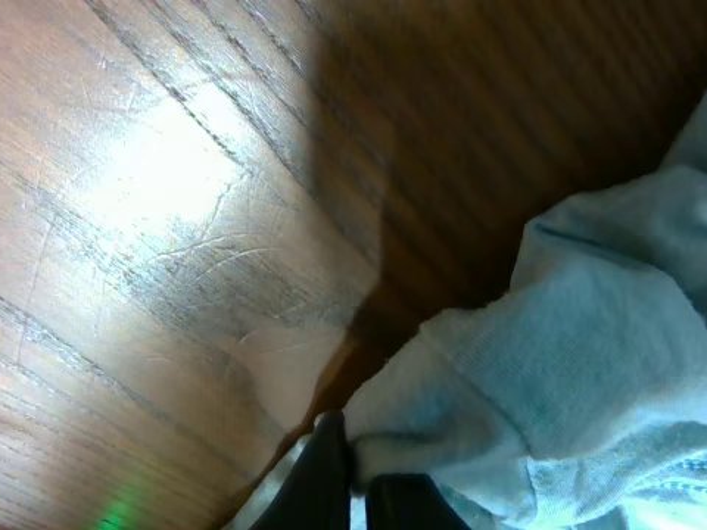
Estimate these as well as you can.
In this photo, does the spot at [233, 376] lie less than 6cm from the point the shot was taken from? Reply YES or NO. NO
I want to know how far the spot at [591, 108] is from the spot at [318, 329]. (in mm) 82
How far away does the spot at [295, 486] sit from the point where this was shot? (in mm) 64
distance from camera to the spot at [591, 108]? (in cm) 9.9
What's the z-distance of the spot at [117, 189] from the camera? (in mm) 106
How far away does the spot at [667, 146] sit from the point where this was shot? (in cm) 10.3
